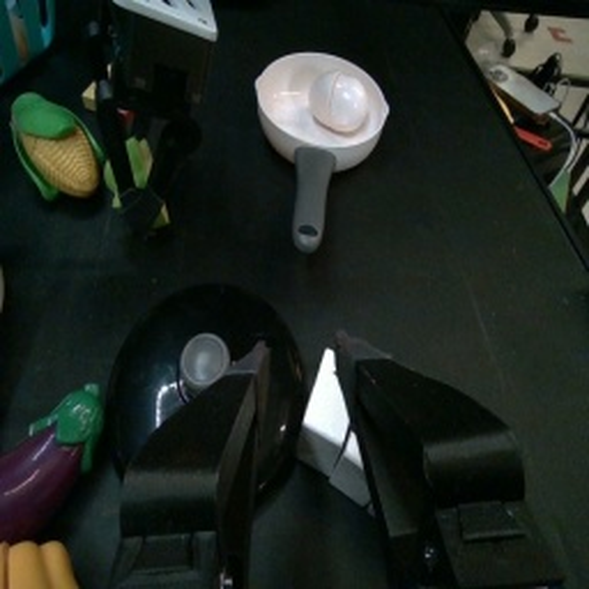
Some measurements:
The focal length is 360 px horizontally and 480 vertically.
Across, is the egg bigger than 3.3 in?
=> no
what is distance of the egg to the camera
Answer in inches.
=> ~12.7 in
